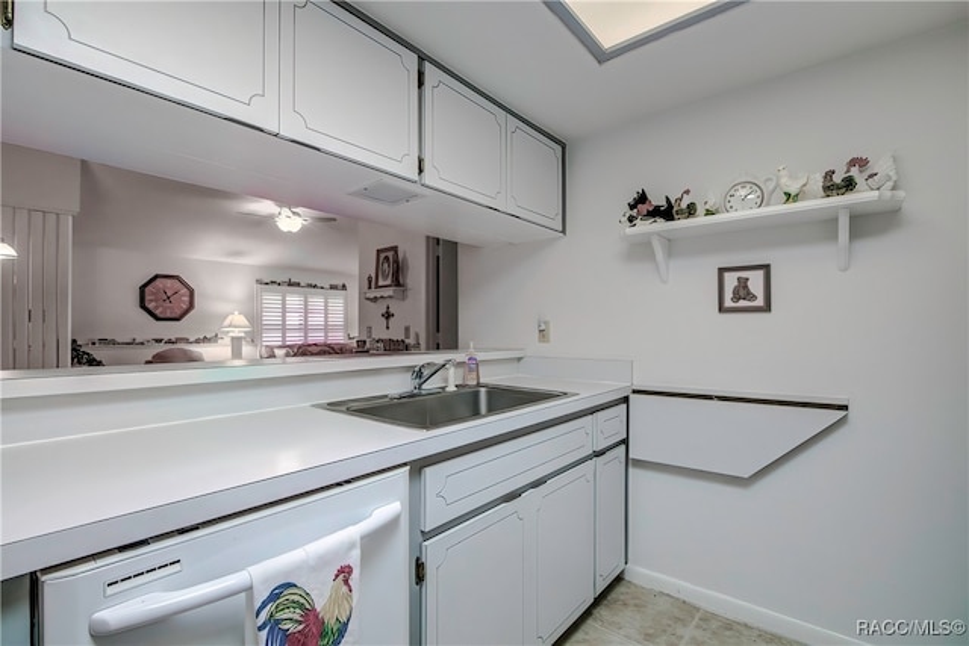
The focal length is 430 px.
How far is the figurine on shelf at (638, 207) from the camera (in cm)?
191.0
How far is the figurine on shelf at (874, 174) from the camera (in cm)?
144.7
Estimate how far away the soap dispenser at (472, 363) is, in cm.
197.8
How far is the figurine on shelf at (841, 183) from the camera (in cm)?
145.2
